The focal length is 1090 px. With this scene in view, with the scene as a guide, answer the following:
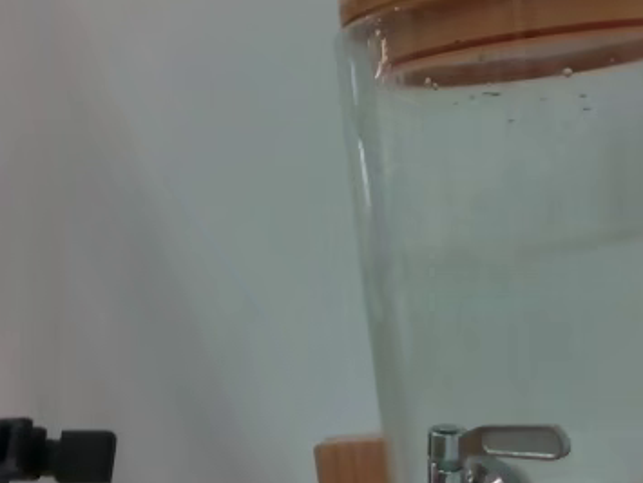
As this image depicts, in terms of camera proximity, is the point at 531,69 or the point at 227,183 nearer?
the point at 531,69

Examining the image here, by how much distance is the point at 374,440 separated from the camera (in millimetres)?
450

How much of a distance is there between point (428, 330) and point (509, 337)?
0.102ft

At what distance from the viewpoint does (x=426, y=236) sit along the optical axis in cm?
39.2

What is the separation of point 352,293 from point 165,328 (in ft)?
0.878

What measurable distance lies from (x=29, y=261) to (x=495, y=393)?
0.887m

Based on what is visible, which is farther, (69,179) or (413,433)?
(69,179)

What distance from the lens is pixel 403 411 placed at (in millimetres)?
407

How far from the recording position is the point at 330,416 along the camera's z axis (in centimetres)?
81.9

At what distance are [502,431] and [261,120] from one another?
497 millimetres

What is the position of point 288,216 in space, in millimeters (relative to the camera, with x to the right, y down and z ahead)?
(-24, -19, 825)

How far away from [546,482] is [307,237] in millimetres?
449

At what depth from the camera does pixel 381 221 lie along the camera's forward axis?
0.407 m

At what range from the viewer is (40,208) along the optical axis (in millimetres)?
1153

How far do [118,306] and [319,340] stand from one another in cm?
30.4

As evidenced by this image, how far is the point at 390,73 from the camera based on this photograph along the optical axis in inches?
15.51

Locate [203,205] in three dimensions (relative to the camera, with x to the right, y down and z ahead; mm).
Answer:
(-95, -29, 914)

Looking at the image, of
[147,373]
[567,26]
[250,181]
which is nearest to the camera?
[567,26]

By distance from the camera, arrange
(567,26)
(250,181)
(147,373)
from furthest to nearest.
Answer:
(147,373), (250,181), (567,26)

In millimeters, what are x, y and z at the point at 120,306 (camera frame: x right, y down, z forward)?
(-186, 62, 1051)

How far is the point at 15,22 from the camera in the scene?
1.137 metres

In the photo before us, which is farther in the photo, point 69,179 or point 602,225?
point 69,179

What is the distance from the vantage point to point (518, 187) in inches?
14.82
